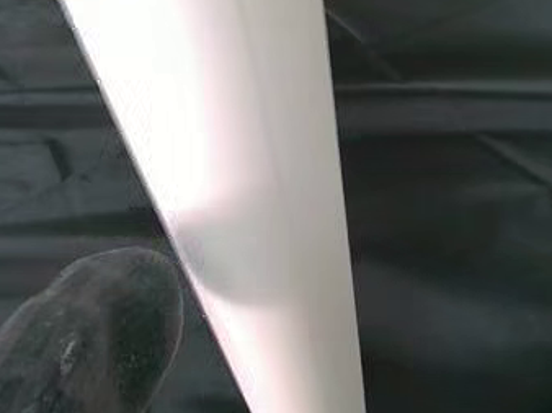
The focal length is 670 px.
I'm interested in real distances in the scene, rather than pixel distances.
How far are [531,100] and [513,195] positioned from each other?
64 mm

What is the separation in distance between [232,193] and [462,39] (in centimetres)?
29.1

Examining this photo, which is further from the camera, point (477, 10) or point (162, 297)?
point (477, 10)

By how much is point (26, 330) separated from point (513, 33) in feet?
1.085

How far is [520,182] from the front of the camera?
272 millimetres

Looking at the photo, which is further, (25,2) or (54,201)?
(25,2)

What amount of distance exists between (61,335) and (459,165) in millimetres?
241

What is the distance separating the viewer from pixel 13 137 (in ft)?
1.202

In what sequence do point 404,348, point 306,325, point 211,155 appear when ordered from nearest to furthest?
point 211,155 → point 306,325 → point 404,348

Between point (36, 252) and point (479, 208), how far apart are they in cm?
19.4

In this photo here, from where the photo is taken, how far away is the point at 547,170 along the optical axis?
0.896 feet

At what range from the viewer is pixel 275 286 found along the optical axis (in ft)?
0.357

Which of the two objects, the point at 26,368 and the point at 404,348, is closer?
the point at 26,368

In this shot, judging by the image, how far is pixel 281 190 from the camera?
0.096m

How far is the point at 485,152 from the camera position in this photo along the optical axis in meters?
0.288

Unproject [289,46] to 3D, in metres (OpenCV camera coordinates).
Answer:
(0.002, -0.020, 0.085)

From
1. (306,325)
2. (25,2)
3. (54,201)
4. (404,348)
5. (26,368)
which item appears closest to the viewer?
(26,368)

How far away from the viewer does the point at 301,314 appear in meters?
0.116

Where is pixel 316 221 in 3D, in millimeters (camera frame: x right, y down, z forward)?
(6, 2, 105)

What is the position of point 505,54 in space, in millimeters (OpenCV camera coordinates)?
(118, -78, 334)

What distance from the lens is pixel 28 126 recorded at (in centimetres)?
37.0

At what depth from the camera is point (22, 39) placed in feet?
1.453

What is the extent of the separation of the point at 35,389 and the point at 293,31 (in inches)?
2.01
